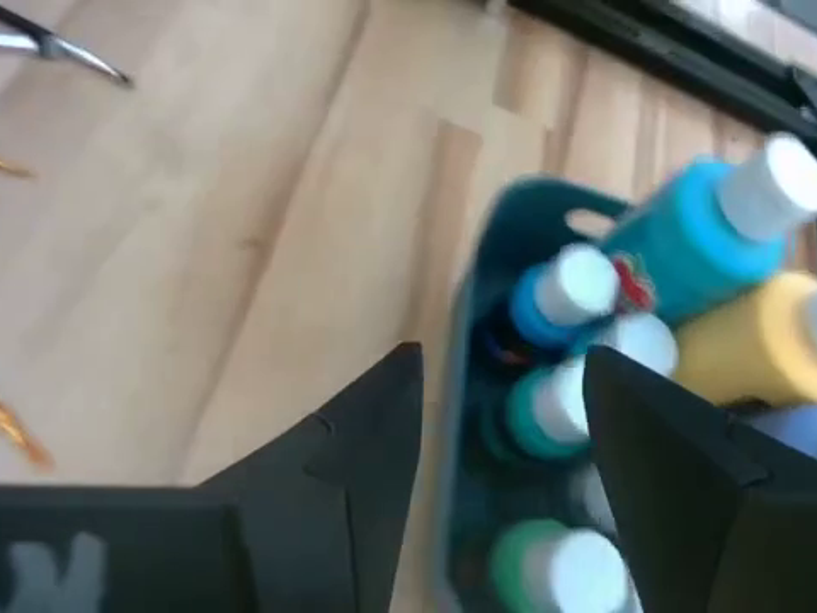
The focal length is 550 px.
Input: pointing at the white cap near <777, 193>: required horizontal and vertical move
Use centimetres.
Output: Right by 8.8 cm and up by 2.9 cm.
Input: Estimate how much forward motion is left before the fingertips draw level with the white cap near <777, 193>. Use centimetres.
Output: About 7.7 cm.
